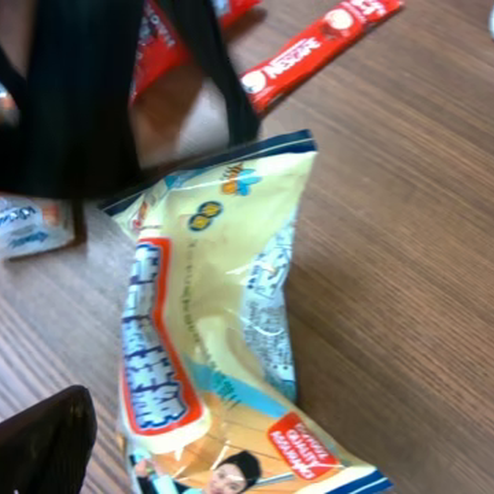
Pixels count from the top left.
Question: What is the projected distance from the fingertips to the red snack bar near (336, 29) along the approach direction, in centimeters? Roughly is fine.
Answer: 30

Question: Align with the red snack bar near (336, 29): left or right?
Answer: right

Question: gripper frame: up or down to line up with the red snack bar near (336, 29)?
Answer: up

